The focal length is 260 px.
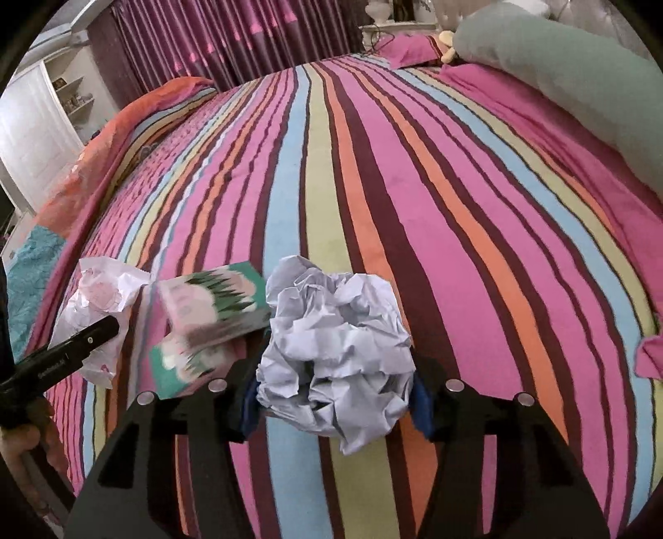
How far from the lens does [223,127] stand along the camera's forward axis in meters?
0.488

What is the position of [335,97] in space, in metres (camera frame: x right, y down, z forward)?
(-0.003, -0.355, 0.432)

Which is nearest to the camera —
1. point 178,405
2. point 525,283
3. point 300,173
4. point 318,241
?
point 178,405

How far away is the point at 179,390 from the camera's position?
126mm

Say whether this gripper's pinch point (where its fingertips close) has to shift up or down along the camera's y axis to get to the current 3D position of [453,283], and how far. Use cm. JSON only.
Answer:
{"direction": "up", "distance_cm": 2.9}

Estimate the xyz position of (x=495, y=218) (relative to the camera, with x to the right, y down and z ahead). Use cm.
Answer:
(13.6, -4.5, 18.3)

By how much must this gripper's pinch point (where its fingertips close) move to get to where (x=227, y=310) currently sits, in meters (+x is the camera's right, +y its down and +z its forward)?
(-0.064, -0.015, 0.006)

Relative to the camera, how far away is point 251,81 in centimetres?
93.5

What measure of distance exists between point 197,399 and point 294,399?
3.4 cm

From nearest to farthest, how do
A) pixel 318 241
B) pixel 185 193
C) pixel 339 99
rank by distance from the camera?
1. pixel 318 241
2. pixel 185 193
3. pixel 339 99

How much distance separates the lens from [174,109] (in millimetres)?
713

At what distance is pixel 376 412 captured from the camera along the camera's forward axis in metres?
0.078

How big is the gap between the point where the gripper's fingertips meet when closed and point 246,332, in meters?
0.060

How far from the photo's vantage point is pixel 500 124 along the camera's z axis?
0.274m

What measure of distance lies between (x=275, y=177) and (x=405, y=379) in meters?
0.267

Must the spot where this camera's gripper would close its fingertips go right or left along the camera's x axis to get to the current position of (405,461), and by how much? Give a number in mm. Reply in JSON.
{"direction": "right", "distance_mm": 36}

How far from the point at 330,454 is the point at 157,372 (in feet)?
0.429

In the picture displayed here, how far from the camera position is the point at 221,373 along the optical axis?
13.6cm

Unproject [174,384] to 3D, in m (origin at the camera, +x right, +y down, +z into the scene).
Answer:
(-0.106, 0.074, 0.129)

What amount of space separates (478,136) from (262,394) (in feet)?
1.166

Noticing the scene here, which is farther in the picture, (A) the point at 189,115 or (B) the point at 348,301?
(A) the point at 189,115

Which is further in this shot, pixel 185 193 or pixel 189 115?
pixel 189 115

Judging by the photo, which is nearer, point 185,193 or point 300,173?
point 300,173

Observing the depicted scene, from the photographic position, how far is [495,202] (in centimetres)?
19.4

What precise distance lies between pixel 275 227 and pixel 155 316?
15.3 centimetres

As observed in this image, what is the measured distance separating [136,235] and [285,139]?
11.03 inches

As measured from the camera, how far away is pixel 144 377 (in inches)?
6.62
